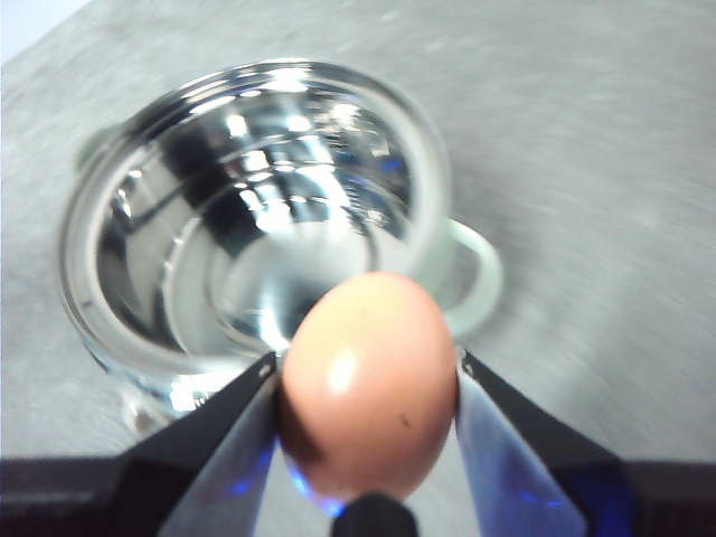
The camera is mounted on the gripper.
measured depth of the brown-orange egg at x=369, y=385 (meters)	0.103
range to the surface at x=288, y=126 (meters)	0.381
distance between the brown-orange egg at x=369, y=385 and the surface at x=215, y=515 (meters)	0.036
